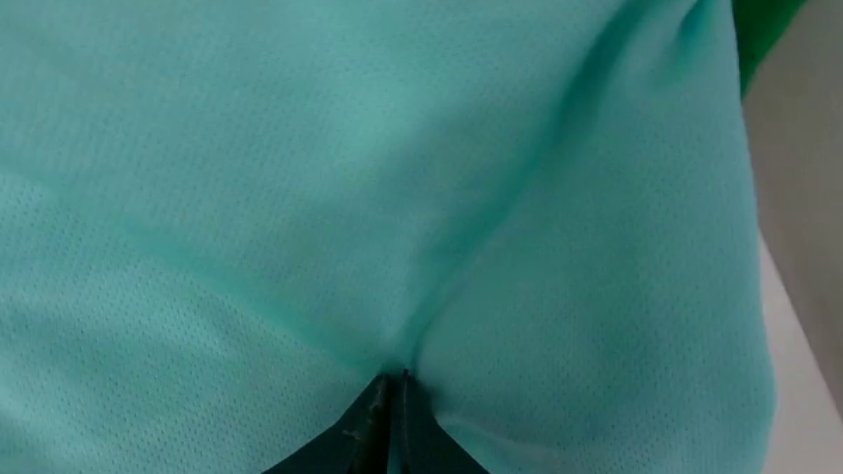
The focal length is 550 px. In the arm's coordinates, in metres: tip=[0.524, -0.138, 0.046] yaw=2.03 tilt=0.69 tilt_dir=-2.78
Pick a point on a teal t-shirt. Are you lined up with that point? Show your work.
Teal t-shirt: pixel (234, 199)
Where the gripper would land, going straight down: (394, 381)
Gap right in the image ≈ -0.041 m
Gap up in the image ≈ 0.050 m
Image right, in the arm's axes = (cos(yaw), sin(yaw)) = (cos(2.03), sin(2.03)) = (-0.443, 0.896)
Image up, in the arm's axes = (-sin(yaw), cos(yaw)) = (-0.896, -0.443)
Move = gap right × image right + gap up × image up = -0.041 × (-0.443, 0.896) + 0.050 × (-0.896, -0.443) = (-0.027, -0.059) m
Target = tip + move = (0.524, -0.138) + (-0.027, -0.059) = (0.497, -0.197) m
Distance to move = √((-0.027)² + (-0.059)²) = 0.065 m
Lined up (within 0.02 m)? 0.065 ≥ 0.02, so no
